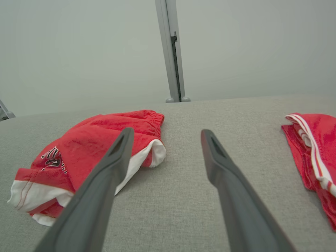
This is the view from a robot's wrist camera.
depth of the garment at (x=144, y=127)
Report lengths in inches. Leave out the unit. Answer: 11
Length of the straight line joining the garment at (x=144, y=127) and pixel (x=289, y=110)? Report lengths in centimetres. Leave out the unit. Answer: 30
